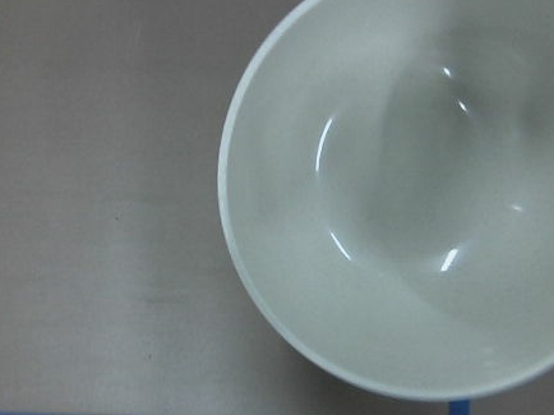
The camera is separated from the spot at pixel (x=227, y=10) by 27 centimeters.
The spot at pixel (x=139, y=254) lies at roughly 28 centimeters from the camera.
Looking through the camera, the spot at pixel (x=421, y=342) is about 24 centimeters away.
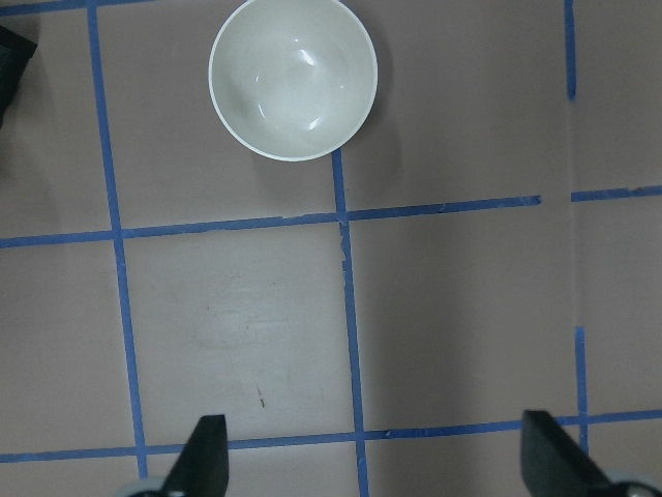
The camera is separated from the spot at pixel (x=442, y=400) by 52 centimeters.
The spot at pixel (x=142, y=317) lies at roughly 52 centimeters from the camera.
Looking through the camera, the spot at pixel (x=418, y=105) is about 49 centimeters away.
